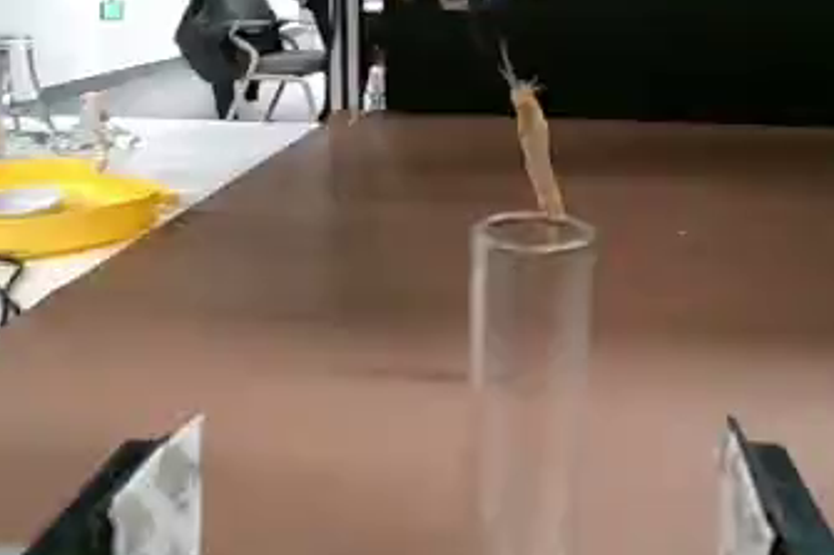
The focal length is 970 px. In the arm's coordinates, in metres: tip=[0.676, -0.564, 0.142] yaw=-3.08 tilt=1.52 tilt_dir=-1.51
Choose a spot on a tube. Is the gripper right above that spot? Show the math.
Tube: pixel (531, 404)
Spot straight below the gripper: (461, 484)
Error right in the image ~ 0.011 m
Error up in the image ~ -0.006 m (as if seen from straight overhead; perspective puts the point's pixel above the landing spot)
Image right, in the arm's axes = (cos(yaw), sin(yaw)) = (cos(-3.08), sin(-3.08)) = (-0.998, -0.062)
Image up, in the arm's axes = (-sin(yaw), cos(yaw)) = (0.062, -0.998)
Move = error right * image right + error up * image up = 0.011 * (-0.998, -0.062) + (-0.006) * (0.062, -0.998) = (-0.011, 0.005) m
Goal = tip + move = (0.676, -0.564) + (-0.011, 0.005) = (0.665, -0.559) m
Distance to move = sqrt((-0.011)**2 + 0.005**2) = 0.012 m
Lined up (within 0.02 m)? 0.012 < 0.02, so yes
